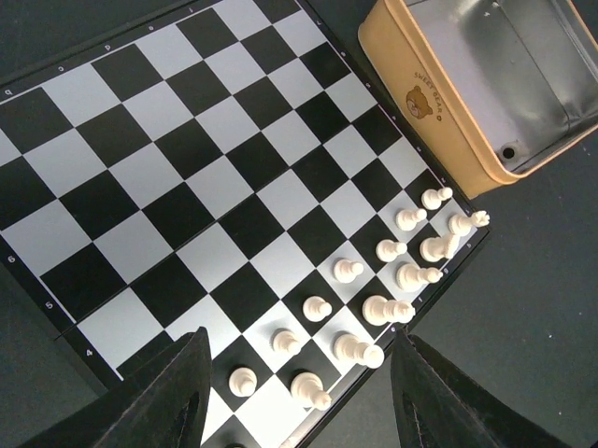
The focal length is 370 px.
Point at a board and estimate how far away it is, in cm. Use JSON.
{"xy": [196, 163], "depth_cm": 23.3}
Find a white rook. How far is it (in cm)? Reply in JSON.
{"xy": [380, 312], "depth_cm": 23.4}
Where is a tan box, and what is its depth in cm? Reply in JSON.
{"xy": [492, 79], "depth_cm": 35.2}
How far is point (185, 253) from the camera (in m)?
0.220
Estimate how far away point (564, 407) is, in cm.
30.0
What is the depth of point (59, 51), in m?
0.236
